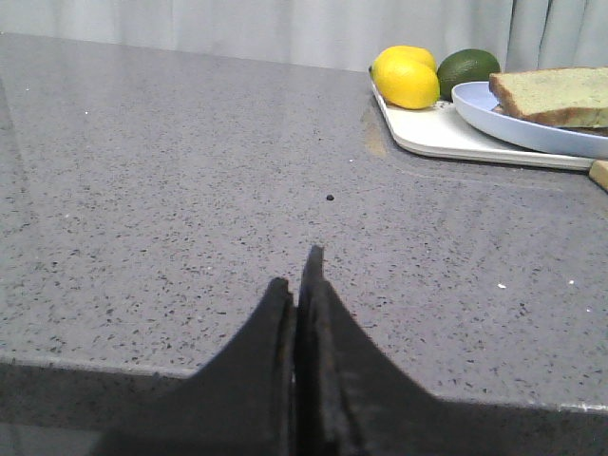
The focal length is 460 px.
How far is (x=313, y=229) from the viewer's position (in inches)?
11.44

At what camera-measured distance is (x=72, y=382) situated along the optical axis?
183 millimetres

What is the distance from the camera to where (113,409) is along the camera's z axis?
0.19 meters

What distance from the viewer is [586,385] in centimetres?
19.8

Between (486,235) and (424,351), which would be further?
(486,235)

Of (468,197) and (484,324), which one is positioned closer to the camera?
(484,324)

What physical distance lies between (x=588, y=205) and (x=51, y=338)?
370 millimetres

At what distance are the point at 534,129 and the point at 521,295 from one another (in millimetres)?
222

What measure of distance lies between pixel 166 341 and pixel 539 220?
0.868ft

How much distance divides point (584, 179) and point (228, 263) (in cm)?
33.5

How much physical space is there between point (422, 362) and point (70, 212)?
217 mm

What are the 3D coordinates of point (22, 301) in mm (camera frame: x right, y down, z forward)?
(-126, 42, 210)

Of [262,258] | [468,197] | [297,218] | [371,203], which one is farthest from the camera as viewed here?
[468,197]

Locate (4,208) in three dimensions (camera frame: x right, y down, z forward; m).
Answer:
(-0.178, 0.001, 0.278)

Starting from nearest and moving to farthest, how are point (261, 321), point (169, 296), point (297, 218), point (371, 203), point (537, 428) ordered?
point (261, 321) → point (537, 428) → point (169, 296) → point (297, 218) → point (371, 203)

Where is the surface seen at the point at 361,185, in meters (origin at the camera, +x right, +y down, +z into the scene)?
(0.043, -0.016, 0.353)

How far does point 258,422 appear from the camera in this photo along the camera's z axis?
0.198 ft

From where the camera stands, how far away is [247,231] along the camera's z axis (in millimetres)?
281

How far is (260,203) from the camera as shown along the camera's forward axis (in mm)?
315

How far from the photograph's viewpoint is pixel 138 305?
215 mm

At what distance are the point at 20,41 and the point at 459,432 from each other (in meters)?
0.81

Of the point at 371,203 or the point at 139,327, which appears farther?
the point at 371,203

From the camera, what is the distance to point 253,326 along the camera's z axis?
94 millimetres
